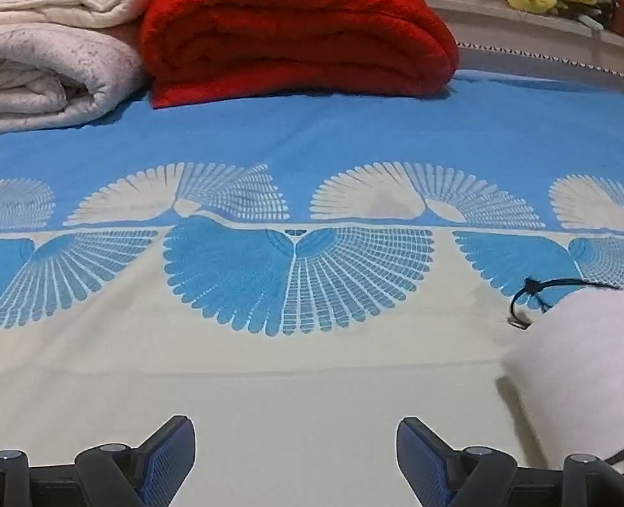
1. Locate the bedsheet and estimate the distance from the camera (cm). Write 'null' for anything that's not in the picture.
(247, 369), 35.7 centimeters
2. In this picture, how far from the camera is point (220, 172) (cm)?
~62.1 centimeters
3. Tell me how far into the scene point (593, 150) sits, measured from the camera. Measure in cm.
~74.1 centimeters
